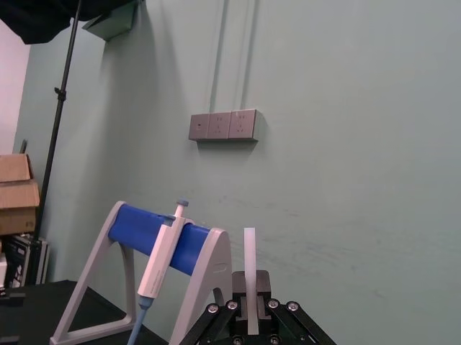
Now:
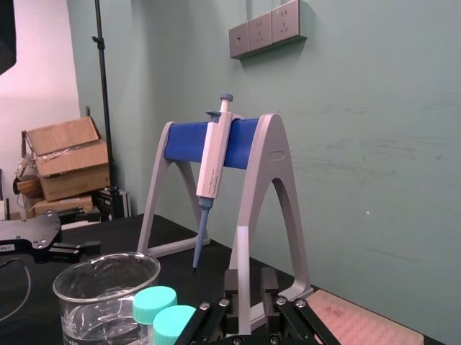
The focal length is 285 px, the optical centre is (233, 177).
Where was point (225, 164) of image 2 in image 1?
[170, 265]
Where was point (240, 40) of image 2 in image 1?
[200, 127]
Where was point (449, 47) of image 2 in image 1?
[363, 180]
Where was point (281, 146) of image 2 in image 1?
[225, 259]
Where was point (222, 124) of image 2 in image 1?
[175, 228]
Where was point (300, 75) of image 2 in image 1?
[248, 170]
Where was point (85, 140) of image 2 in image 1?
[13, 178]
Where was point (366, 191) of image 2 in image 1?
[294, 287]
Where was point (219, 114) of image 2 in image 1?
[173, 218]
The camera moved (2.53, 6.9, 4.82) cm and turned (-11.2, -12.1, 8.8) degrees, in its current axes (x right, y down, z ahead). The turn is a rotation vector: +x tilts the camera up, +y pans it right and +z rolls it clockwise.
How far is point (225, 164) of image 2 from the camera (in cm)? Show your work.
In image 1: (170, 265)
Lens distortion: small
Corrected for the turn = (170, 265) rotated by (11.2, 12.1, -8.8) degrees = (242, 209)
Shift in y = 209 - 164 = 45 px
Pixels from centre = 209 - 177 = 32 px
Depth = (focal length * move down - pixels from centre * move ahead) / shift = (285 * 6.9 - 32 * 4.82) / 45 = (1966.5 - 154.24) / 45 = 1812.26 / 45 = 40.3 cm
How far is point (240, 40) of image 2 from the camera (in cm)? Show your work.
In image 1: (200, 127)
Lens distortion: small
Corrected for the turn = (200, 127) rotated by (11.2, 12.1, -8.8) degrees = (248, 69)
Shift in y = 69 - 40 = 29 px
Pixels from centre = 69 - 177 = -108 px
Depth = (focal length * move down - pixels from centre * move ahead) / shift = (285 * 6.9 - (-108) * 4.82) / 29 = (1966.5 - (-520.56)) / 29 = 2487.06 / 29 = 85.8 cm
